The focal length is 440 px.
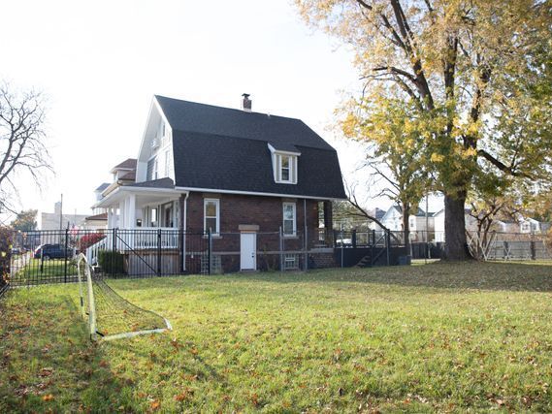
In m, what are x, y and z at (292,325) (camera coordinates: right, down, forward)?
(0.28, 1.99, 7.45)

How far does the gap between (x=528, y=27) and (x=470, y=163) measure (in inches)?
215

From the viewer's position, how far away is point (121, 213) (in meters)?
25.7

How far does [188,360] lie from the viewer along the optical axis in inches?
228

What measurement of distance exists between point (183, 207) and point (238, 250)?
3342 millimetres

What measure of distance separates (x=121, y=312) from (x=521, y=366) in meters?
6.74

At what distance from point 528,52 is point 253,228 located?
1404cm

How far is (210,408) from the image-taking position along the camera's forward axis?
4515mm

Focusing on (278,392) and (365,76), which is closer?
(278,392)

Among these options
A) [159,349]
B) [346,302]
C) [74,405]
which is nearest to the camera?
[74,405]

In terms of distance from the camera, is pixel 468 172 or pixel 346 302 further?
pixel 468 172

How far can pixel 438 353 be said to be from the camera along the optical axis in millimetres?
5984

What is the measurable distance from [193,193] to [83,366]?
15.4 meters

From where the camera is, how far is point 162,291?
39.7 ft

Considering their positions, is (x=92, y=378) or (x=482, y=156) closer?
(x=92, y=378)

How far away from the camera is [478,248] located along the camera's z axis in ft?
110

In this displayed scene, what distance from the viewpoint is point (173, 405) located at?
14.9 ft

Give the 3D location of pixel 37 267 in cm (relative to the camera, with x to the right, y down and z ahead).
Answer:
(-1140, 287, 2123)

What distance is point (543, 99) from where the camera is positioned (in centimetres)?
1627

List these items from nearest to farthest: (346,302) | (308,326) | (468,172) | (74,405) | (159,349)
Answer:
1. (74,405)
2. (159,349)
3. (308,326)
4. (346,302)
5. (468,172)

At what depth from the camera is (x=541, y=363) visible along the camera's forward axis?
572cm

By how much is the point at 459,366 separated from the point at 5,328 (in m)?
7.29

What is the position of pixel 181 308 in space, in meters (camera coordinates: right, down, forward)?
(-1.96, 2.12, 9.24)
